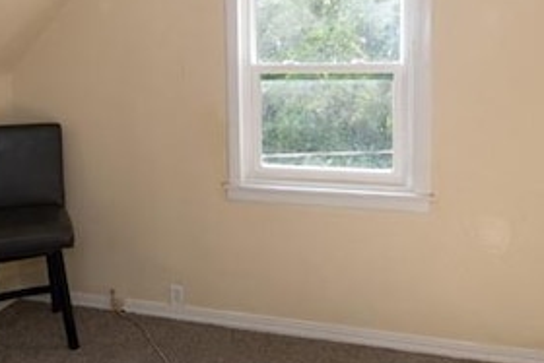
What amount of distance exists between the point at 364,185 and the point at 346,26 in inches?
28.8

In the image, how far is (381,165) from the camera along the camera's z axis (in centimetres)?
259

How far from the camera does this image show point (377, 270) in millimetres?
2604

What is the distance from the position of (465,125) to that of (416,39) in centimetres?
41

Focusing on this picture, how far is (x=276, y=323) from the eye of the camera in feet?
9.17

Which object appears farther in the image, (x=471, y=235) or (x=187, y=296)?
(x=187, y=296)

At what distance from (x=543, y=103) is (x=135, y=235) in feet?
6.54

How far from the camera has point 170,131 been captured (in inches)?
107

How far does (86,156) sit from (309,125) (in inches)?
46.4

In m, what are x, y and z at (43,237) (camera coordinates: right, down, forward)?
(-0.98, 0.23, 2.40)

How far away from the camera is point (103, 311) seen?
9.85 feet

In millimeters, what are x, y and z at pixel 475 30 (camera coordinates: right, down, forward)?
(831, -628, 2255)

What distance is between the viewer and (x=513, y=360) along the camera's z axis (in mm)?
2518

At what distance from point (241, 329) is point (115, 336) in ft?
1.97

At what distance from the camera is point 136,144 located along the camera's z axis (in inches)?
110

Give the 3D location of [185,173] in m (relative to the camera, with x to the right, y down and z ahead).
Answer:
(-0.43, -0.05, 2.76)

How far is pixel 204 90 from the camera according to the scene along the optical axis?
263 cm

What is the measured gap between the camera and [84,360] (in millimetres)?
2553

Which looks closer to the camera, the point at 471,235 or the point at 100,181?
the point at 471,235

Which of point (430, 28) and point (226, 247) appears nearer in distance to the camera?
point (430, 28)

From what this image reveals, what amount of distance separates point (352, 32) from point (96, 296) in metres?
1.91
